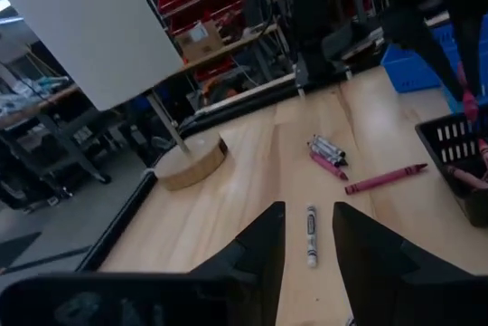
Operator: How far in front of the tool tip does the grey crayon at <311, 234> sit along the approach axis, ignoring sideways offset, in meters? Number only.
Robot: 0.16
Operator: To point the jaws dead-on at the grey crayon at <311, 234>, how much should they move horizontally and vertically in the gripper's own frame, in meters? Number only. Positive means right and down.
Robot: [0.02, 0.12]
